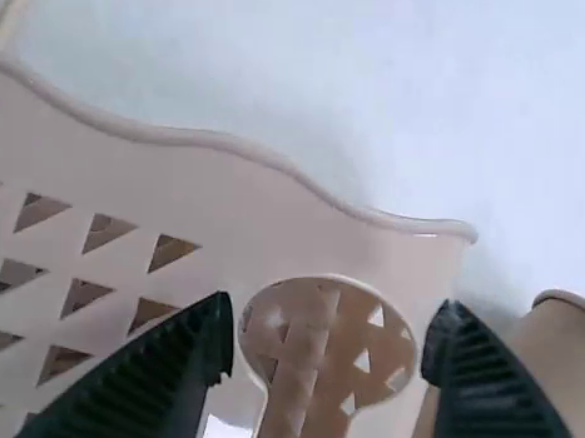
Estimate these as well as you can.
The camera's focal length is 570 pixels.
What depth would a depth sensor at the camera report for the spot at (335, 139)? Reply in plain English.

In this image, the depth of the spot at (335, 139) is roughly 23.4 cm.

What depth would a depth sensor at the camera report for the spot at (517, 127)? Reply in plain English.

In this image, the depth of the spot at (517, 127) is roughly 25.2 cm.

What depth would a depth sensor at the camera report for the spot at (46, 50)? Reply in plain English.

In this image, the depth of the spot at (46, 50) is roughly 20.8 cm.

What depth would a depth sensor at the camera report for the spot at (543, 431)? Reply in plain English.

In this image, the depth of the spot at (543, 431) is roughly 9.0 cm.

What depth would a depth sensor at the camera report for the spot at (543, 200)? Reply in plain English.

In this image, the depth of the spot at (543, 200) is roughly 25.4 cm.

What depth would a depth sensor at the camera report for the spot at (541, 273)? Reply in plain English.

In this image, the depth of the spot at (541, 273) is roughly 25.4 cm.

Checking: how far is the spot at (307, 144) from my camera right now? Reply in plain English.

Along the camera's viewing axis, the spot at (307, 144) is 23.1 cm out.

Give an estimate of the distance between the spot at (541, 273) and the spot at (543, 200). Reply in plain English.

The segment joining the spot at (541, 273) and the spot at (543, 200) has a length of 3.1 cm.

